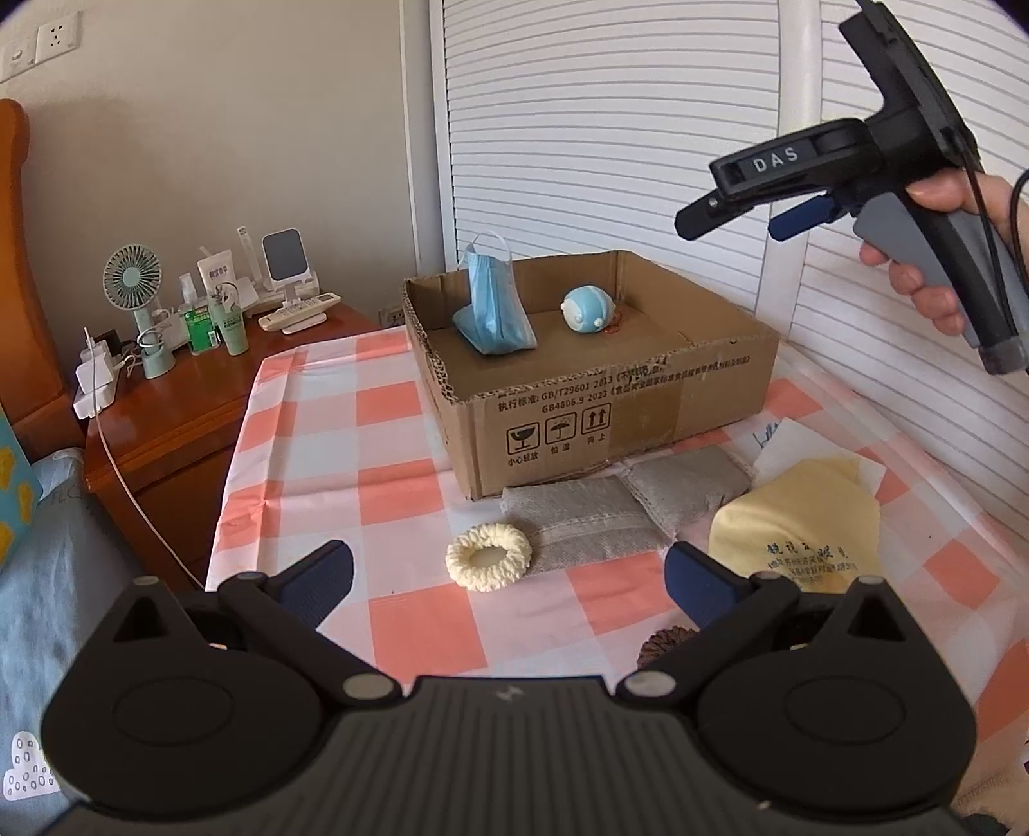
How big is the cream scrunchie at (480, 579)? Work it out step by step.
Real size ≈ 4.5 cm
Edge pixels: (449, 573), (526, 540)
Size in pixels = √((526 − 449)² + (573 − 540)²) = 84 px
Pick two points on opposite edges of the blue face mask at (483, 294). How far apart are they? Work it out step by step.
Real size ≈ 9.9 cm
Edge pixels: (469, 245), (501, 354)
Size in pixels = √((501 − 469)² + (354 − 245)²) = 114 px
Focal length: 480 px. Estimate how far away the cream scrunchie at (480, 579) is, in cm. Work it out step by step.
Distance from the camera = focal length × real size / size in pixels = 480 × 4.5 / 84 = 25.7 cm
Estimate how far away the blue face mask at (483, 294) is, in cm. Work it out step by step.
Distance from the camera = focal length × real size / size in pixels = 480 × 9.9 / 114 = 41.7 cm
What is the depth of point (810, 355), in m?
0.490
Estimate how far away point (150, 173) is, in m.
0.581
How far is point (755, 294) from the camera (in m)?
0.550
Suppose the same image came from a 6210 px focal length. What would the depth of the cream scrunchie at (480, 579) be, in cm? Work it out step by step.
Distance from the camera = focal length × real size / size in pixels = 6210 × 4.5 / 84 = 332.7 cm
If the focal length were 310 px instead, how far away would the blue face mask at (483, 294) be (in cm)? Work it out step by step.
Distance from the camera = focal length × real size / size in pixels = 310 × 9.9 / 114 = 26.9 cm
